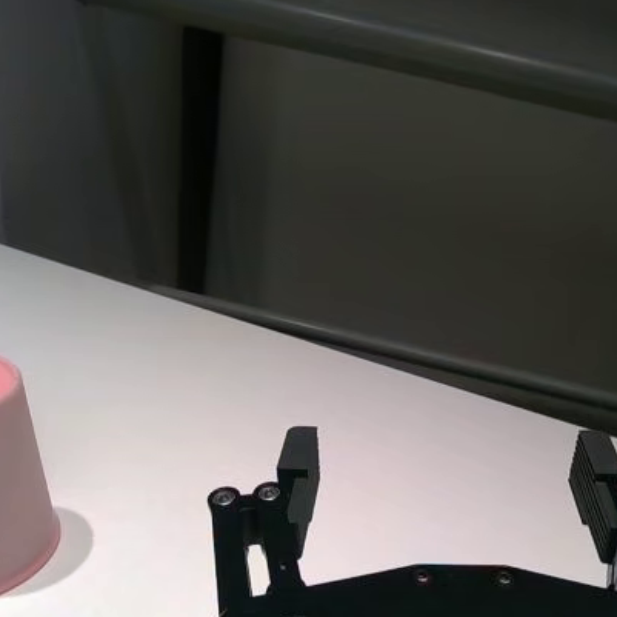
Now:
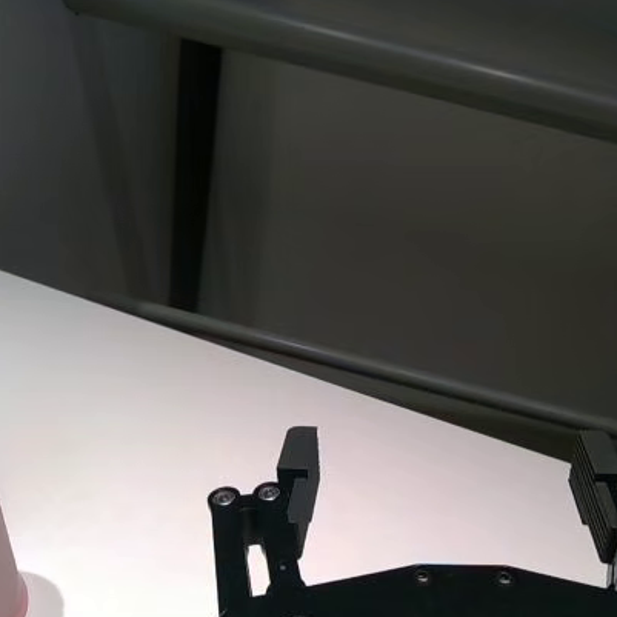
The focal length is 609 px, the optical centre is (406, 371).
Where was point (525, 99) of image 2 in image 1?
[518, 77]
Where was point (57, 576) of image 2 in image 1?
[84, 512]
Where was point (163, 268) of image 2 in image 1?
[171, 253]
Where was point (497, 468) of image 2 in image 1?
[492, 425]
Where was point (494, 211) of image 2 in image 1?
[492, 190]
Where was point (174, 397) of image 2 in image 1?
[186, 362]
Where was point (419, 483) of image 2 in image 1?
[417, 437]
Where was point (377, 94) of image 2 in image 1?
[376, 77]
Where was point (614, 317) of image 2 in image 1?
[612, 293]
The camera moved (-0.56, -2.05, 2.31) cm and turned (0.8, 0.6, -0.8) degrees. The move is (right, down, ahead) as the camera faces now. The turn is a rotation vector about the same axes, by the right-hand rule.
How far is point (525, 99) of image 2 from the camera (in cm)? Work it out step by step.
Match in image 1: (518, 77)
Lens distortion: small
Corrected for the turn = (518, 77) rotated by (-0.8, -0.6, 0.8) degrees = (515, 89)
Shift in x = 515 - 525 = -10 px
Pixels from centre = 515 - 406 = 109 px
Depth = (focal length * move right - pixels from centre * move ahead) / shift = (609 * (-0.56) - 109 * 2.31) / (-10) = (-341.04 - 251.79) / (-10) = -592.83 / (-10) = 59.3 cm
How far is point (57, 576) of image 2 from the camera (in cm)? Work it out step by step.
Match in image 1: (84, 512)
Lens distortion: small
Corrected for the turn = (84, 512) rotated by (-0.8, -0.6, 0.8) degrees = (73, 517)
Shift in y = 517 - 576 = -59 px
Pixels from centre = 517 - 371 = 146 px
Depth = (focal length * move down - pixels from centre * move ahead) / shift = (609 * (-2.05) - 146 * 2.31) / (-59) = (-1248.45 - 337.26) / (-59) = -1585.71 / (-59) = 26.9 cm
